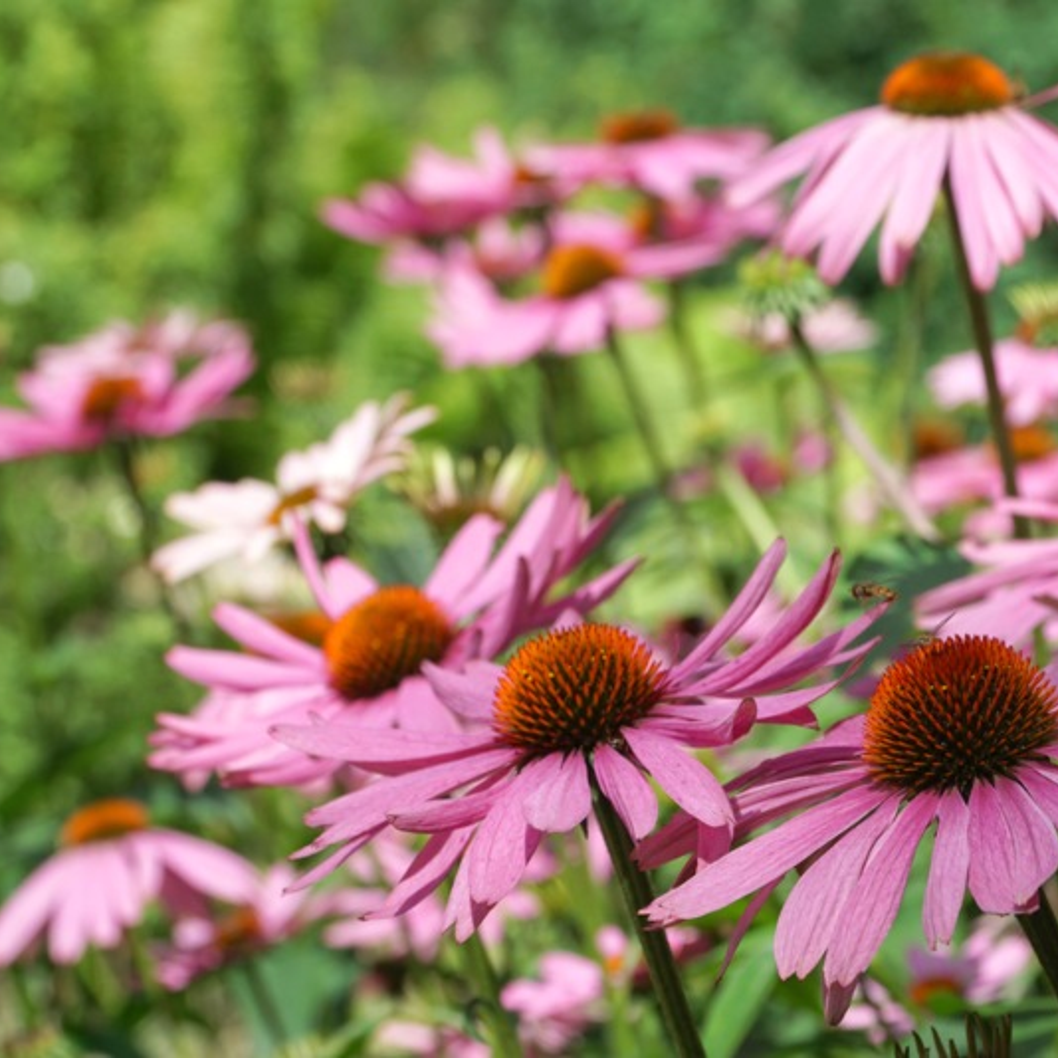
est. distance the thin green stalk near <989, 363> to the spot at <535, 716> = 6.5 inches
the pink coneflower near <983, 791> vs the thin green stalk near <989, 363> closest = the pink coneflower
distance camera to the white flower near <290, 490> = 25.8 inches
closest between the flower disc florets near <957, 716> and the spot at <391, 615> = the flower disc florets near <957, 716>
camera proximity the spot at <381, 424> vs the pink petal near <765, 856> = the pink petal near <765, 856>
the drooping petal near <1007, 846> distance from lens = 15.7 inches
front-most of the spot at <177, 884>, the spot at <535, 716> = the spot at <535, 716>
